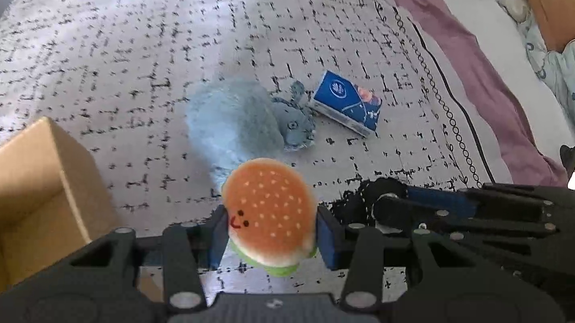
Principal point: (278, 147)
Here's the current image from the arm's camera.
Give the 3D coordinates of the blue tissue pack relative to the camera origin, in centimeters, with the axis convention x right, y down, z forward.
(7.7, -3.7, 29.5)
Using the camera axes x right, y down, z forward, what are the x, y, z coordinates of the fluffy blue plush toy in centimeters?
(-2.7, -1.3, 21.0)
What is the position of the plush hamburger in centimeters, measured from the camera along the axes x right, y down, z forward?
(-0.1, 3.1, 13.8)
